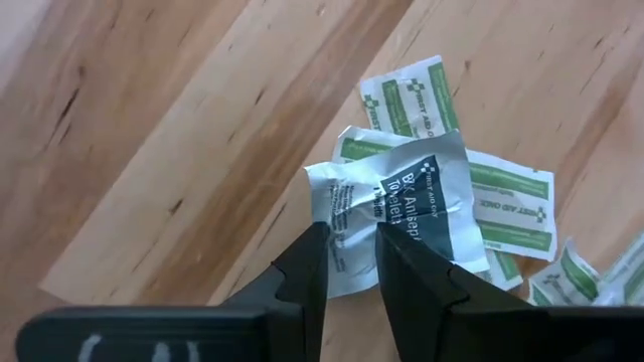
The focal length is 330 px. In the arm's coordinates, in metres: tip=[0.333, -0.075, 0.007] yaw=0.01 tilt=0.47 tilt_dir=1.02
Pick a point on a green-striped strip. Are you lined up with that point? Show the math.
Green-striped strip: pixel (490, 176)
Where the gripper would land: (353, 240)
Gap right in the image ≈ 0.049 m
Gap up in the image ≈ 0.022 m
Image right, in the arm's axes = (cos(yaw), sin(yaw)) = (cos(0.01), sin(0.01)) = (1.000, 0.010)
Image up, in the arm's axes = (-sin(yaw), cos(yaw)) = (-0.010, 1.000)
Move = gap right × image right + gap up × image up = 0.049 × (1.000, 0.010) + 0.022 × (-0.010, 1.000) = (0.049, 0.022) m
Goal = tip + move = (0.333, -0.075) + (0.049, 0.022) = (0.382, -0.053) m
Distance to move = √(0.049² + 0.022²) = 0.054 m
Lined up (within 0.02 m)? 0.054 ≥ 0.02, so no
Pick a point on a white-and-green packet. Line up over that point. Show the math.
White-and-green packet: pixel (513, 187)
Where the gripper would land: (353, 240)
Gap right in the image ≈ 0.059 m
Gap up in the image ≈ 0.017 m
Image right, in the arm's axes = (cos(yaw), sin(yaw)) = (cos(0.01), sin(0.01)) = (1.000, 0.010)
Image up, in the arm's axes = (-sin(yaw), cos(yaw)) = (-0.010, 1.000)
Move = gap right × image right + gap up × image up = 0.059 × (1.000, 0.010) + 0.017 × (-0.010, 1.000) = (0.059, 0.018) m
Goal = tip + move = (0.333, -0.075) + (0.059, 0.018) = (0.392, -0.057) m
Distance to move = √(0.059² + 0.018²) = 0.062 m
Already lined up (within 0.02 m)? 0.062 ≥ 0.02, so no
